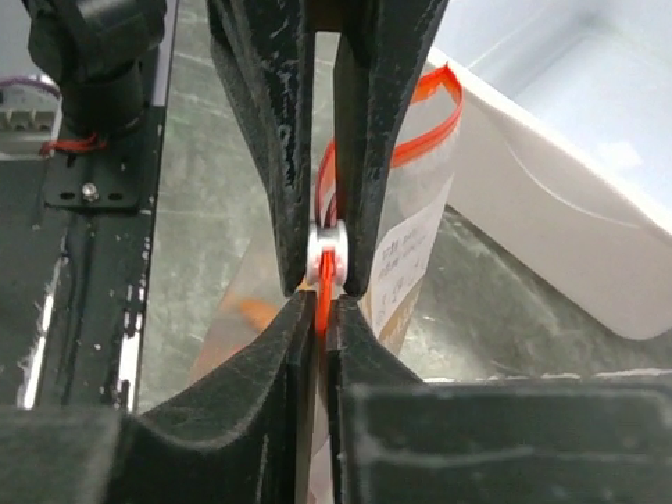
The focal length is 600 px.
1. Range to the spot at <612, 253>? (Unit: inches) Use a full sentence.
The distance from the camera to the spot at <612, 253> is 15.6 in.
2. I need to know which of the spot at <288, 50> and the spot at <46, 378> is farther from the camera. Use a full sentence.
Ranking the spot at <288, 50> and the spot at <46, 378> by depth, the farther comes out as the spot at <46, 378>.
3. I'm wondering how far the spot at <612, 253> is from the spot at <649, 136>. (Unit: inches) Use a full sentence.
A straight line from the spot at <649, 136> to the spot at <612, 253> would be 10.6 in long.
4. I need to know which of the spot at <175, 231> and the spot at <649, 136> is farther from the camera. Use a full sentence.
Seen from the camera, of the spot at <175, 231> and the spot at <649, 136> the further one is the spot at <649, 136>.
